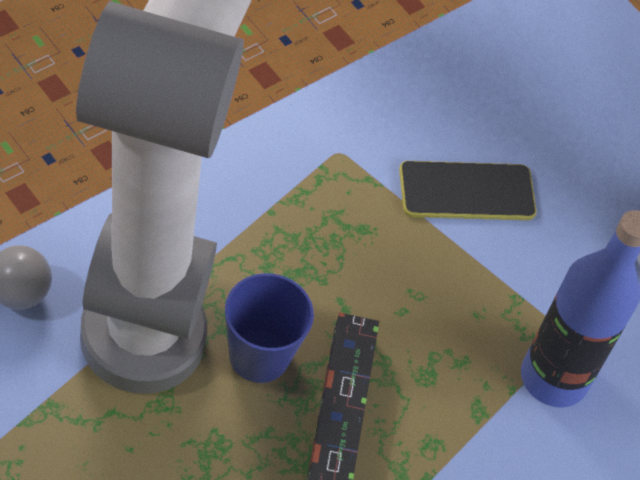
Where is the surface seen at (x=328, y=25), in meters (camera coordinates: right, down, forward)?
(0.016, -0.402, 3.336)

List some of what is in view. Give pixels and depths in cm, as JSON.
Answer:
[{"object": "ball", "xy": [23, 277], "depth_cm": 181.0}, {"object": "bottle", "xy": [585, 319], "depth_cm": 174.1}]

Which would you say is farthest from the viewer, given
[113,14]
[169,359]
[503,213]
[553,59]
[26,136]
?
[26,136]

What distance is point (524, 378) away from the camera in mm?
1893

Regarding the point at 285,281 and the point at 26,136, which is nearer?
the point at 285,281

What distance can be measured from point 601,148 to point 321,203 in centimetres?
34.9

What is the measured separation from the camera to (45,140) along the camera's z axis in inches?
122.29

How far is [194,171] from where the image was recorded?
4.933ft

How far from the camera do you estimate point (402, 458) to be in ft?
6.003

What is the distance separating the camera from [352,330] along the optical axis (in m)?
1.858

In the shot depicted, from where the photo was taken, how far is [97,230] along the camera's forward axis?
6.316 ft

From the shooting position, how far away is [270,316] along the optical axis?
6.110ft

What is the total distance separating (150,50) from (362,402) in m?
0.578

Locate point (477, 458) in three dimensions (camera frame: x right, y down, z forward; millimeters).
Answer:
(163, 226, 1842)

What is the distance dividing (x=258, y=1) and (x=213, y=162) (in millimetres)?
1396

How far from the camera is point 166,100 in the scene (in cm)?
135.9

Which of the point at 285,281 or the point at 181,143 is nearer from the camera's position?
the point at 181,143

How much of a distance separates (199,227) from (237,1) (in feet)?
1.707
